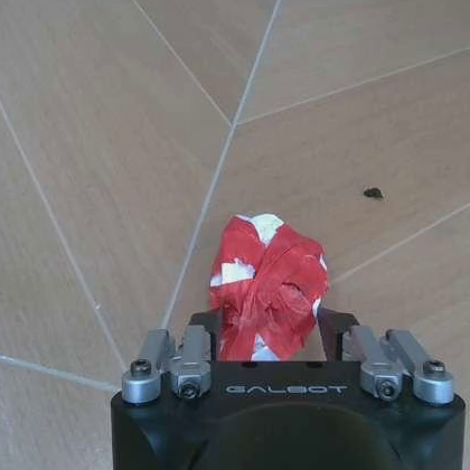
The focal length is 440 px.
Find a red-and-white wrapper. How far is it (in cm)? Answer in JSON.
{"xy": [269, 278], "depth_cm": 21.0}
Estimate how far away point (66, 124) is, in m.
0.315
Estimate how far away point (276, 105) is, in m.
0.361
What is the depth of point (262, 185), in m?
0.310
